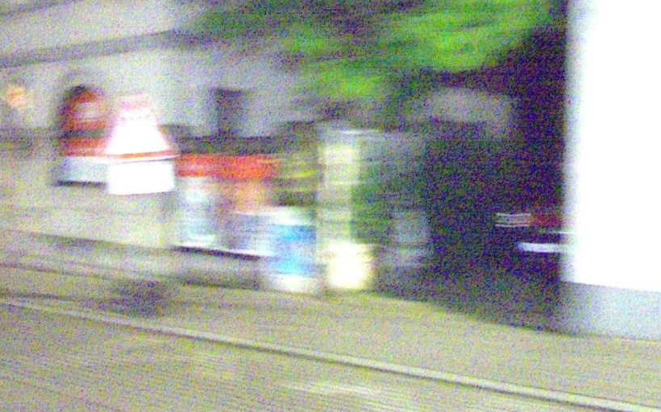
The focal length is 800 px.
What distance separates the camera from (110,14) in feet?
39.7

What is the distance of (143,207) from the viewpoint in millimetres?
11688

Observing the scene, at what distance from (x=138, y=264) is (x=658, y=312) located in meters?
7.06

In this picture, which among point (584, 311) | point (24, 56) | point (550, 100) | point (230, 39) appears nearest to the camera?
point (584, 311)

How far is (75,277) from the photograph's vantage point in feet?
41.0

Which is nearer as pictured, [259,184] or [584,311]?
[584,311]

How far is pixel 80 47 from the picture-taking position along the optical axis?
1242 cm

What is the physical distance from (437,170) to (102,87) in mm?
5277

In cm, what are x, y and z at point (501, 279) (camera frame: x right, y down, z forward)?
(241, 101, 1176)

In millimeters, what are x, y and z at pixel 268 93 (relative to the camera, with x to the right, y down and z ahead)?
(-1027, -1784, 13041)

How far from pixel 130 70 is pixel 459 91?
6368 millimetres

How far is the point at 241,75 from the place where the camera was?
1251 cm

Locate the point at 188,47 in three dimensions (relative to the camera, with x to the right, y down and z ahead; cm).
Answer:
(-209, -226, 1152)

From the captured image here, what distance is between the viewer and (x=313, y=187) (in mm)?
9965

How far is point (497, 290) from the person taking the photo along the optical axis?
10.8 m

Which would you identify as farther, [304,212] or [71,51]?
[71,51]

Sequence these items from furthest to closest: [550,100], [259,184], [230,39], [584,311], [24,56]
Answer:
[550,100], [24,56], [230,39], [259,184], [584,311]

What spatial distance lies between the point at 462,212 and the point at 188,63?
458cm

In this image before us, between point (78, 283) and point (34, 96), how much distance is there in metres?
3.68

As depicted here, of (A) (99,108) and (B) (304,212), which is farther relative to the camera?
(A) (99,108)

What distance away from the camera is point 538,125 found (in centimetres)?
1813

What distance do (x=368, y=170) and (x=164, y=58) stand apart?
352 centimetres

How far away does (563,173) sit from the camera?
13.5 metres
